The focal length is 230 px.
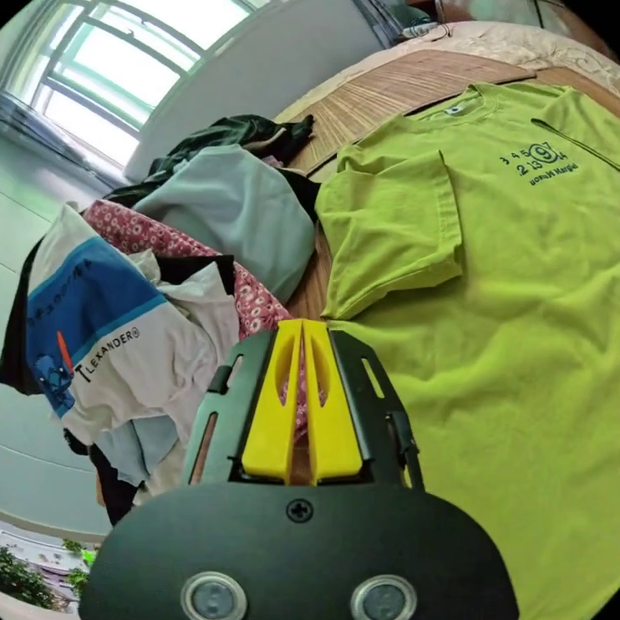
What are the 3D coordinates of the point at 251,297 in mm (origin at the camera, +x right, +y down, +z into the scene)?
(-82, -18, 328)

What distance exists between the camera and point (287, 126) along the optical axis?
2.319 ft

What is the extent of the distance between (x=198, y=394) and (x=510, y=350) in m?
0.429

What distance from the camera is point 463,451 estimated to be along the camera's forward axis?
164mm

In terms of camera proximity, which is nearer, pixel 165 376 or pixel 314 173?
pixel 165 376

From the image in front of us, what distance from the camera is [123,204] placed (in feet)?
1.315

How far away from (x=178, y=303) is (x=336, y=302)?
235 mm

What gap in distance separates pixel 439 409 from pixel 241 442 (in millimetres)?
205

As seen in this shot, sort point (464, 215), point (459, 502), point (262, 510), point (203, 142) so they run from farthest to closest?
point (203, 142) → point (464, 215) → point (459, 502) → point (262, 510)

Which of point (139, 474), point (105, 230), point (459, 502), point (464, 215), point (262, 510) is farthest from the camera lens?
point (139, 474)

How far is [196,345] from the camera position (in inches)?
12.72

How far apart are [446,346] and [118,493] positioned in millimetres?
841

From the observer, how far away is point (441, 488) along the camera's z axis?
0.158 m

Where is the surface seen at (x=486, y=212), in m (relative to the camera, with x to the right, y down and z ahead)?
(0.231, -0.131, 0.245)

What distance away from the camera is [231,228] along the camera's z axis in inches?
15.72

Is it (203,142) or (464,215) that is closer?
(464,215)

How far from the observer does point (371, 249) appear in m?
0.309

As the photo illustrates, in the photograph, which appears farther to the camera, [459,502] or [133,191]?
[133,191]

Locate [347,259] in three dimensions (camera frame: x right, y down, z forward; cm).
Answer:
(5.2, -7.1, 32.6)

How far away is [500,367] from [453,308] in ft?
0.257

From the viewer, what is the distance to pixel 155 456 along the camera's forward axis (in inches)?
15.18

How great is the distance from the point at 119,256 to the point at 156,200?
0.585ft

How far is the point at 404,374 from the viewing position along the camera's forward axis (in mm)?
234
